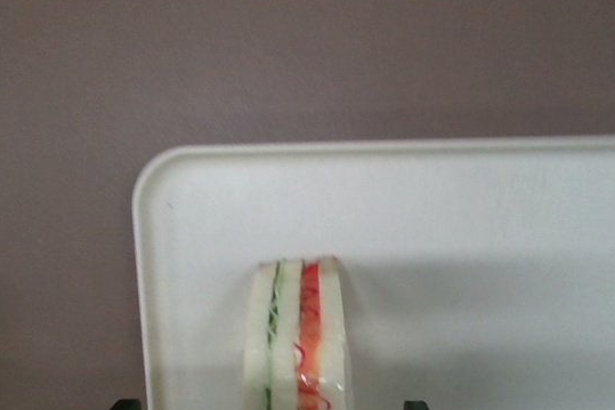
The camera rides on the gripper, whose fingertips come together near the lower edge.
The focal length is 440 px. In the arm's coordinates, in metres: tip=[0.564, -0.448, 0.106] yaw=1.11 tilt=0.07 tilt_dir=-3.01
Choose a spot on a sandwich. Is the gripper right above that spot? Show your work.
Sandwich: at (291, 396)
Spot straight below the gripper: (281, 386)
Offset right in the image ≈ 0.004 m
Offset up in the image ≈ -0.004 m
Image right, in the arm's axes = (cos(yaw), sin(yaw)) = (cos(1.11), sin(1.11)) = (0.445, 0.896)
Image up, in the arm's axes = (-sin(yaw), cos(yaw)) = (-0.896, 0.445)
Move = offset right × image right + offset up × image up = 0.004 × (0.445, 0.896) + (-0.004) × (-0.896, 0.445) = (0.005, 0.002) m
New position = tip + move = (0.564, -0.448) + (0.005, 0.002) = (0.569, -0.446) m
Length of the move = √(0.005² + 0.002²) = 0.005 m
Lined up (within 0.02 m)? 0.005 < 0.02, so yes
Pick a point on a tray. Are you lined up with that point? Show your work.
Tray: at (488, 249)
Spot straight below the gripper: (281, 386)
Offset right in the image ≈ 0.113 m
Offset up in the image ≈ 0.049 m
Image right, in the arm's axes = (cos(yaw), sin(yaw)) = (cos(1.11), sin(1.11)) = (0.445, 0.896)
Image up, in the arm's axes = (-sin(yaw), cos(yaw)) = (-0.896, 0.445)
Move = offset right × image right + offset up × image up = 0.113 × (0.445, 0.896) + 0.049 × (-0.896, 0.445) = (0.006, 0.123) m
New position = tip + move = (0.564, -0.448) + (0.006, 0.123) = (0.570, -0.325) m
Length of the move = √(0.006² + 0.123²) = 0.123 m
Lined up (within 0.02 m)? 0.123 ≥ 0.02, so no
